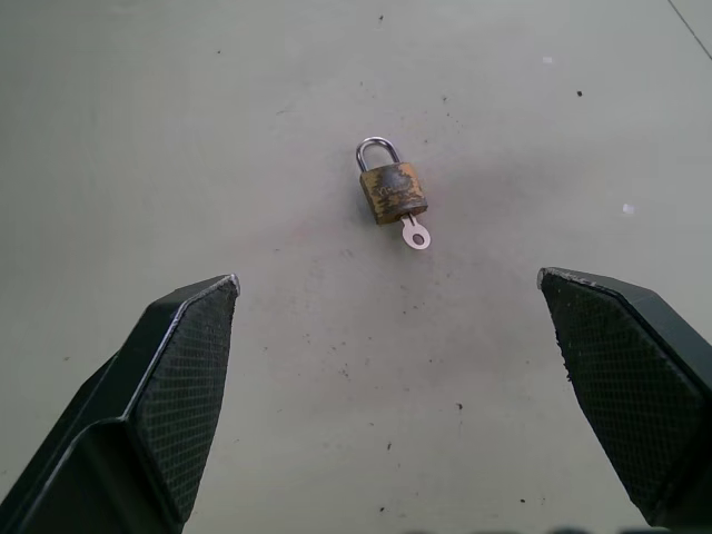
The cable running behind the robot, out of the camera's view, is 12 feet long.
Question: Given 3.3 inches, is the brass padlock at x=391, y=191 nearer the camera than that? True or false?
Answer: False

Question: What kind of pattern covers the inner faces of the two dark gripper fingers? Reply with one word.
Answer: Grid

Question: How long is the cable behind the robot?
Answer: The cable behind the robot is 12 feet long.

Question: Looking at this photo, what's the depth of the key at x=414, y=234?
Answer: Around 7.6 inches

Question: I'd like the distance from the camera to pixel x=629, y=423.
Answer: Around 2.8 inches

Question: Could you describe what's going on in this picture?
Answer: A small, worn padlock with a key in it lies on a pale, slightly dirty surface scattered with dark specks. Two black gripper fingers reach in from the lower left and lower right, with the padlock beyond the gap between them.

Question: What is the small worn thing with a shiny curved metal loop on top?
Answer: A padlock

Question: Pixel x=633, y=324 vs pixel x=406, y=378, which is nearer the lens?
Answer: Pixel x=633, y=324

